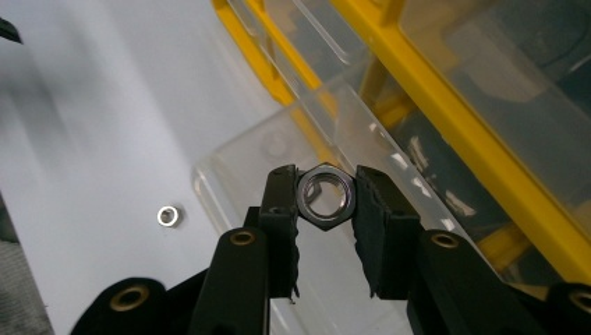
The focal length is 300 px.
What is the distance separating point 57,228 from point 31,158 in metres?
0.094

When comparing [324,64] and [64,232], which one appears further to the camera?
[64,232]

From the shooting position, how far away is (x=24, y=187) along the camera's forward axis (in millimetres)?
337

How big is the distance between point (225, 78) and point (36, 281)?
0.290 metres

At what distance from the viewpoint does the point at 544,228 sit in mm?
97

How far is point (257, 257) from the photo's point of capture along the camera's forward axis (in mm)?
63

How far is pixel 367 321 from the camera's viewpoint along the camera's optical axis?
11.08 inches

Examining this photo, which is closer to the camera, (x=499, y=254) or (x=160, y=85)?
(x=499, y=254)

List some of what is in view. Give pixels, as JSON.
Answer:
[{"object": "hex nut", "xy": [324, 196]}]

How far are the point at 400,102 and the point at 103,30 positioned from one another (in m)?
0.402

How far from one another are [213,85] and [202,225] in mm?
165

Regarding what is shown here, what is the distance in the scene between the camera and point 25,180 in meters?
0.339

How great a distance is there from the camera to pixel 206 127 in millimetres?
347

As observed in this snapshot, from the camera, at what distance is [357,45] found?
13.5 cm

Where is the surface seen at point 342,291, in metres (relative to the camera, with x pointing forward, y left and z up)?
(0.290, -0.045, -0.119)

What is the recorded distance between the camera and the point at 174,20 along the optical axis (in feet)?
1.298

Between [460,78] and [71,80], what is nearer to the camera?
[460,78]

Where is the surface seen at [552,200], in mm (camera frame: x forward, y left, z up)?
(97, -83, -11)
